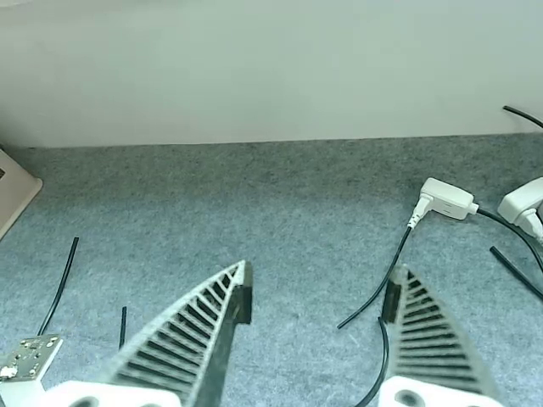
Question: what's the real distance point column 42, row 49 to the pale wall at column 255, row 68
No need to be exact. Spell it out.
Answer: Eleven inches.

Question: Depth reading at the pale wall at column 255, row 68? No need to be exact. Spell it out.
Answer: Seventeen inches.

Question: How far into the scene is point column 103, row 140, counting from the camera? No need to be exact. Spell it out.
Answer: Twenty-four inches.

